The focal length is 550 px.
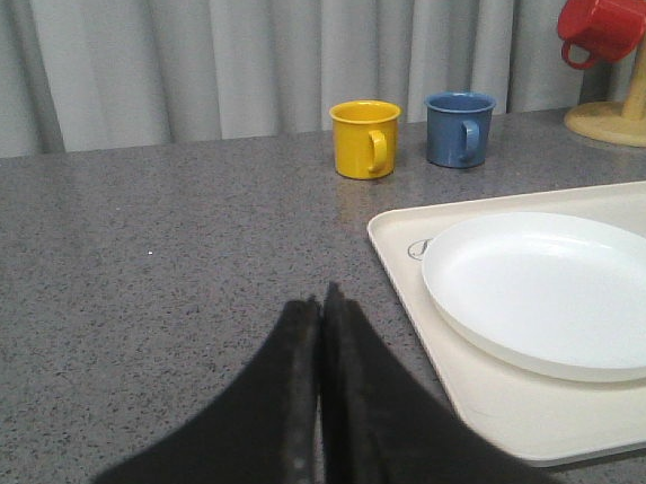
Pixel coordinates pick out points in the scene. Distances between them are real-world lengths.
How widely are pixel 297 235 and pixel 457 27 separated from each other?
1.391 ft

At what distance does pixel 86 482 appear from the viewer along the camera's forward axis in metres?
0.29

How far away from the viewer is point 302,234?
1.645ft

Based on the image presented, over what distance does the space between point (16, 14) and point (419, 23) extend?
1.623 feet

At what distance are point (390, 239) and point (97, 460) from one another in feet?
0.92

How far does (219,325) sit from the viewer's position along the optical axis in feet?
1.28

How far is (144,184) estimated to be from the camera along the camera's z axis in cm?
61.5

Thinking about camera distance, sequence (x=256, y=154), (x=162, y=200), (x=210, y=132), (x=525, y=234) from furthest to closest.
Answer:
(x=210, y=132) → (x=256, y=154) → (x=162, y=200) → (x=525, y=234)

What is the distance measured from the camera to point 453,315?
357mm

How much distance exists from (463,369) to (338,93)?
0.49m

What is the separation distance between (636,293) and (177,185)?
1.471 feet

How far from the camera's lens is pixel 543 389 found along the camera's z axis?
326 millimetres

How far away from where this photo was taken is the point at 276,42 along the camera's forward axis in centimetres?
70.6

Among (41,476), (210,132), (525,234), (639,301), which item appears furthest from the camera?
(210,132)

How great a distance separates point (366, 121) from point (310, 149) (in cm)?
14.2

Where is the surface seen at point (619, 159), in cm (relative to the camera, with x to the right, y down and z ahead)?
(33.6, -9.3, 62.6)

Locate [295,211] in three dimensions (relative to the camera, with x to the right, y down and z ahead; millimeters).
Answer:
(-27, -30, 543)

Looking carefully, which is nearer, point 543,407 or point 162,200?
point 543,407

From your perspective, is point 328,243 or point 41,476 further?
point 328,243

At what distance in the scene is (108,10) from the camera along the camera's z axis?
2.104 ft

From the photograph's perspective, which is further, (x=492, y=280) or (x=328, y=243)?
(x=328, y=243)

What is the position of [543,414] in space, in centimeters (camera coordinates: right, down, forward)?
(12.1, 9.4, 31.0)

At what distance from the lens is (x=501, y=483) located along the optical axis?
0.06m
